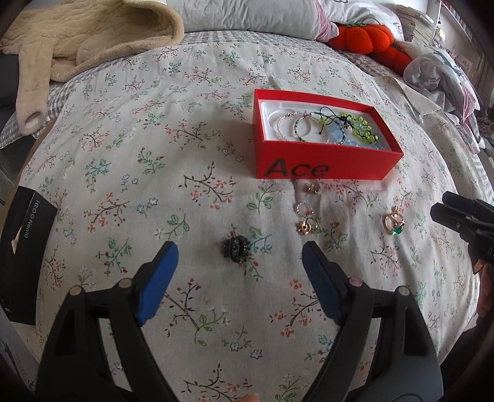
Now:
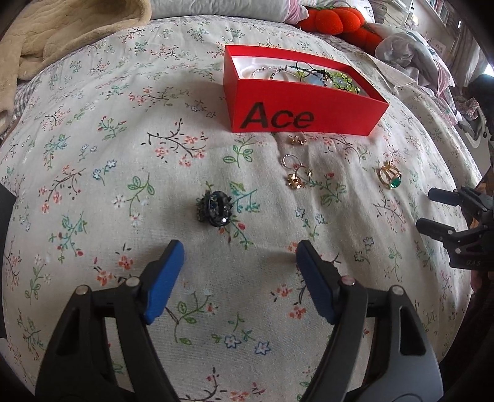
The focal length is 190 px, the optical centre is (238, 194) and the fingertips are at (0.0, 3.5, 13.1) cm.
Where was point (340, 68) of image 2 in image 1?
[363, 109]
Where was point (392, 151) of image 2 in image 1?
[404, 195]
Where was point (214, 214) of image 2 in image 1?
[236, 254]
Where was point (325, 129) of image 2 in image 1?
[340, 176]
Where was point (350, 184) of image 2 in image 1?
[352, 233]
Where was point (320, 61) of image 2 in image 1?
[345, 103]
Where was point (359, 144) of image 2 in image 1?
[370, 191]
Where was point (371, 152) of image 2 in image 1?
[380, 199]
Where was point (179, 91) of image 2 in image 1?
[212, 131]
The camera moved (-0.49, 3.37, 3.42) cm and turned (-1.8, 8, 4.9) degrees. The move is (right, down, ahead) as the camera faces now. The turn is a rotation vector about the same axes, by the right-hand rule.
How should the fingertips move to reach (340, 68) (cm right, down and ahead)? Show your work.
Match in image 1: (363, 109)
Lens distortion: too large to triangulate
Estimated depth: about 19.1 cm
Right of the camera: about 14.0 cm
Down from the camera: about -17.4 cm
From the fingertips = (right, down, depth) - fingertips = (14.0, -17.4, 19.1) - (0.0, 3.5, 13.1) = (14.0, -20.9, 6.0) cm
Between the fingers? no
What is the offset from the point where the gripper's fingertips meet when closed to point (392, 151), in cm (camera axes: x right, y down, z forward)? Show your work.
Match in image 1: (404, 195)
Lens distortion: too large to triangulate
Estimated depth: about 19.3 cm
Right of the camera: about 21.2 cm
Down from the camera: about -5.9 cm
From the fingertips = (right, down, depth) - fingertips = (21.2, -5.9, 19.3) - (0.0, 3.5, 13.1) = (21.2, -9.4, 6.2) cm
Between the fingers? no
